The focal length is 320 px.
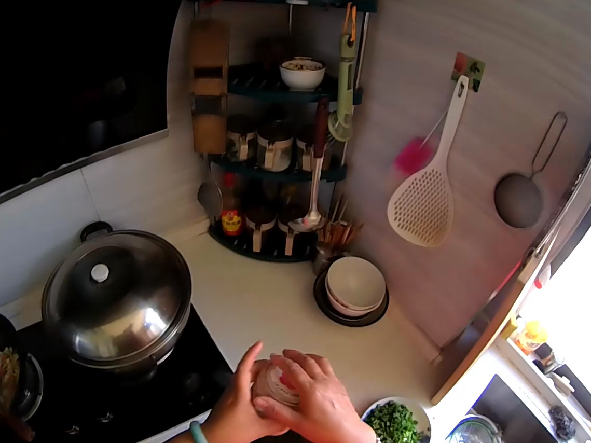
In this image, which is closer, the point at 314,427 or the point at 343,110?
the point at 314,427

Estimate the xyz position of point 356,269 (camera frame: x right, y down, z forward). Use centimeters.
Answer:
(15.2, 11.8, 78.1)

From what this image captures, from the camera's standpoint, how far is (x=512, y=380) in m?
0.721

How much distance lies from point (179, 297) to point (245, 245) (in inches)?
15.93

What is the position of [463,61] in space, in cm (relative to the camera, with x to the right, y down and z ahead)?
(29.0, -27.1, 43.8)

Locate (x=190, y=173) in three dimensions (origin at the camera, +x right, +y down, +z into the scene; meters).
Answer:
(-0.270, -0.125, 0.788)

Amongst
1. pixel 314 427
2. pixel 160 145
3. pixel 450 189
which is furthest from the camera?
pixel 160 145

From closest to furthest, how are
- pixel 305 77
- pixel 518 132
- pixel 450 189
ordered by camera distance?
pixel 518 132 → pixel 450 189 → pixel 305 77

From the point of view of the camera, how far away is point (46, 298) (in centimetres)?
52.9

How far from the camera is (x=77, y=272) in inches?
21.85

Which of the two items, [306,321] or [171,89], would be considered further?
[306,321]

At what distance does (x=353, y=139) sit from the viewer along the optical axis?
743 mm

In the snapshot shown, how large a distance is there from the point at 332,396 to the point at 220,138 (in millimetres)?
538

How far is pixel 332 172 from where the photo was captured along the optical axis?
785mm

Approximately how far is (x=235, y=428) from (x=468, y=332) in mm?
752

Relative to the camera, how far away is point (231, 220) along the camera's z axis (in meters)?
0.938

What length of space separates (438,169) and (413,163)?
5.3 centimetres

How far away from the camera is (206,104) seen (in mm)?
598

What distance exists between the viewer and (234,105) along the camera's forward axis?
73.8 centimetres

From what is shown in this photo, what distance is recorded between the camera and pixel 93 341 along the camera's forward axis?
536mm

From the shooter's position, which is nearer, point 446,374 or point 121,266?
point 121,266

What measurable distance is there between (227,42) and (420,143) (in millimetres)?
415

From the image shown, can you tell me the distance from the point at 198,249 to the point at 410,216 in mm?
631
